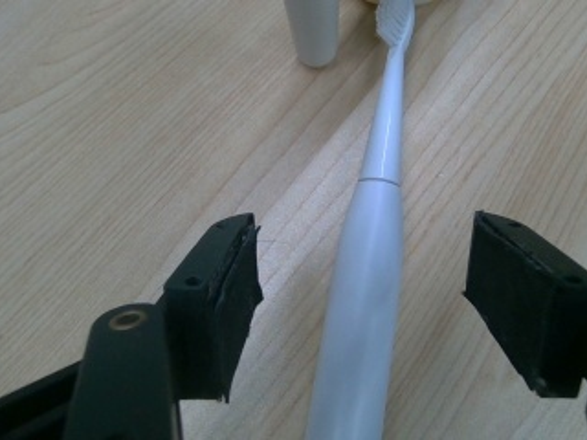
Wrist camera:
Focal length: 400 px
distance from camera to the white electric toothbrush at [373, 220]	144 mm
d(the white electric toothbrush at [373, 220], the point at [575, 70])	112 mm
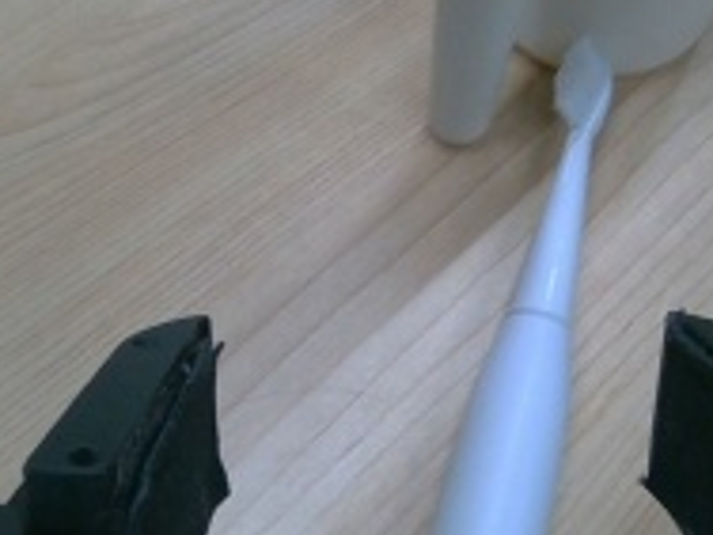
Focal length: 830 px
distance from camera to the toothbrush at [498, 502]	177 mm
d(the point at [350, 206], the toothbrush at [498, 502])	90 mm
